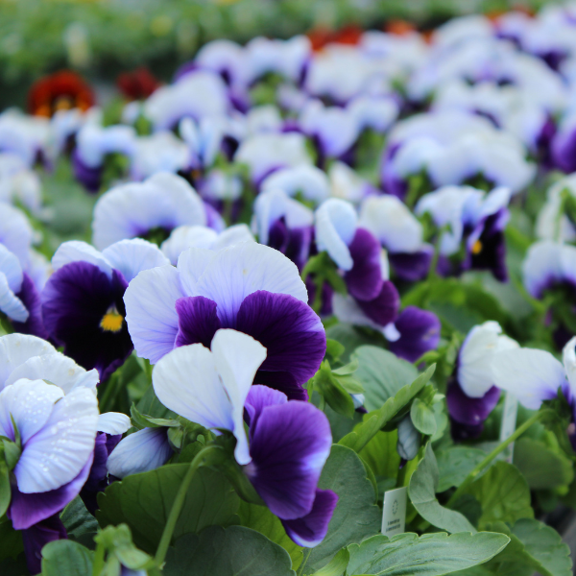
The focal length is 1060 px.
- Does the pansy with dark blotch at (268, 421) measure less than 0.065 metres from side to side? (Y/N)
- Y.
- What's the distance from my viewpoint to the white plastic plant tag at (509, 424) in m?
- About 0.416 metres.
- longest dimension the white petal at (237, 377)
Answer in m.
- About 0.034 metres.
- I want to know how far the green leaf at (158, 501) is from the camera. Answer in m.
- About 0.300 metres.
